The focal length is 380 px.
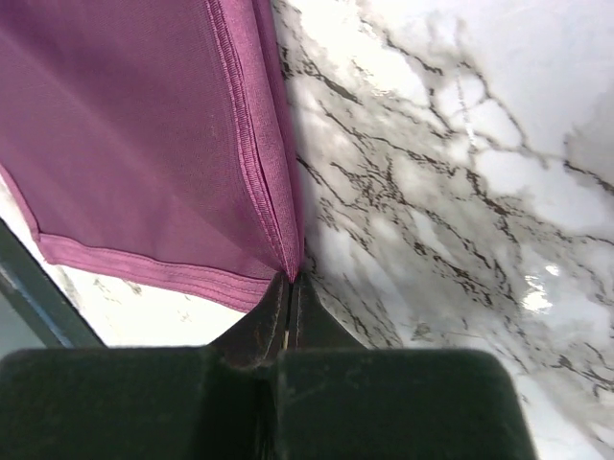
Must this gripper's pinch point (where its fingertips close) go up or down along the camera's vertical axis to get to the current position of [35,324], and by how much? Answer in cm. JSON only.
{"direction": "down", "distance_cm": 7.5}

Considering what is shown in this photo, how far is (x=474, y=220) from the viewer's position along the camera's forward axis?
0.107m

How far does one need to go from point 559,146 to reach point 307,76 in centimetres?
6.9

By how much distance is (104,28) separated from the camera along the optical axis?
13.8cm

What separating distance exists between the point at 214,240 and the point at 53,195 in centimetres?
13.3

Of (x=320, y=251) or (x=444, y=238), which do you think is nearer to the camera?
(x=444, y=238)

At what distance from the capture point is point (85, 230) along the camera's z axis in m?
0.227

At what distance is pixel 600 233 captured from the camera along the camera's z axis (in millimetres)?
92

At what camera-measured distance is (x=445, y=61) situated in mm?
92

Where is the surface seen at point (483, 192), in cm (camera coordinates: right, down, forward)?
(4.7, -1.1, 10.2)

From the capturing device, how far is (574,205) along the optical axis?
0.092 metres

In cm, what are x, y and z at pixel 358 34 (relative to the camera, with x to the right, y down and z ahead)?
(1.3, -5.2, 9.9)

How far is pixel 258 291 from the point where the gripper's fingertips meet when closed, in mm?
24

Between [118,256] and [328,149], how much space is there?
15.9 centimetres

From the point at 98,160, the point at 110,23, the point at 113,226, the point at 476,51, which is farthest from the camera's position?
the point at 113,226

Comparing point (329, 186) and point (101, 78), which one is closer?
point (329, 186)

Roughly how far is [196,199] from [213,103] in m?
0.043

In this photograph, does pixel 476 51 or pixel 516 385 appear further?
pixel 516 385

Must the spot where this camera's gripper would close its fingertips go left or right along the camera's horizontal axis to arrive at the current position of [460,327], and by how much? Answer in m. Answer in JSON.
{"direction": "right", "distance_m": 0.057}

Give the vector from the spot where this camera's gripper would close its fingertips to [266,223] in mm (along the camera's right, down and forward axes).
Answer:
(-9, -23, -14)

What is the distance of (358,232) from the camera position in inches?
5.07

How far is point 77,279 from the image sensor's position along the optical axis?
277 millimetres

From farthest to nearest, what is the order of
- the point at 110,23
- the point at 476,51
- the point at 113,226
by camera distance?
the point at 113,226, the point at 110,23, the point at 476,51

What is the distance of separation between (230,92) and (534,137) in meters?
0.087

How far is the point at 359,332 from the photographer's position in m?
0.151

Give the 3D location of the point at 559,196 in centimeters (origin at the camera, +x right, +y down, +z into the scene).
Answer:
(6.2, -0.9, 9.3)

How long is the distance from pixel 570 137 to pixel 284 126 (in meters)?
0.077
